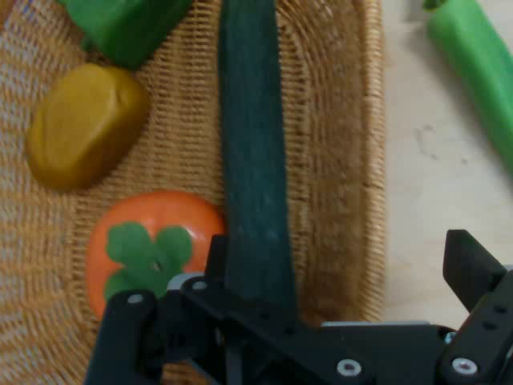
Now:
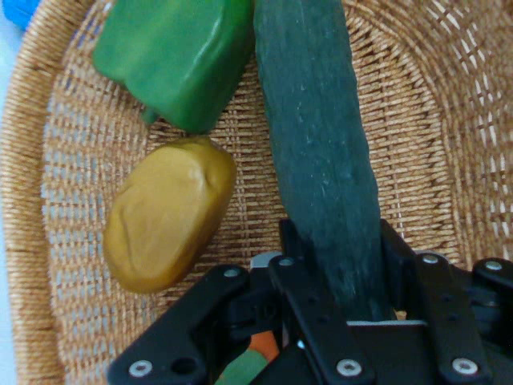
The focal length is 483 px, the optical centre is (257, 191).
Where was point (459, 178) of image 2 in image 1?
[317, 131]
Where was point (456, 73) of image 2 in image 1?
[326, 52]
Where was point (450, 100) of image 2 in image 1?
[319, 72]
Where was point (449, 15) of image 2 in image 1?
[326, 7]
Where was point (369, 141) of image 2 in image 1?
hidden
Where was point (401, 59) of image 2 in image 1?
[291, 37]
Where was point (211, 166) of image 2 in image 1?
[123, 87]
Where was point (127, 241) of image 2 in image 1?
[44, 135]
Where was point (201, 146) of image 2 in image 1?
[119, 70]
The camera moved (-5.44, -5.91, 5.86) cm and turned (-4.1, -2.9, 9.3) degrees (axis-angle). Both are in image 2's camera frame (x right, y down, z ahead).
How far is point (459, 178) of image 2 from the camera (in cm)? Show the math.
Same point in image 1: (317, 131)
Lens distortion: small
Corrected for the turn = (317, 131) rotated by (4.1, 2.9, -9.3) degrees = (329, 84)
Shift in x = 329 - 459 = -130 px
Pixels from centre = 329 - 257 = 72 px
Depth = (focal length * move right - pixels from centre * move ahead) / shift = (483 * (-5.44) - 72 * 5.86) / (-130) = (-2627.52 - 421.92) / (-130) = -3049.44 / (-130) = 23.5 cm
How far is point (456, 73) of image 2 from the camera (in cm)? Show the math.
Same point in image 1: (326, 52)
Lens distortion: small
Corrected for the turn = (326, 52) rotated by (4.1, 2.9, -9.3) degrees = (326, 1)
Shift in x = 326 - 456 = -130 px
Pixels from centre = 326 - 257 = 69 px
Depth = (focal length * move right - pixels from centre * move ahead) / shift = (483 * (-5.44) - 69 * 5.86) / (-130) = (-2627.52 - 404.34) / (-130) = -3031.86 / (-130) = 23.3 cm
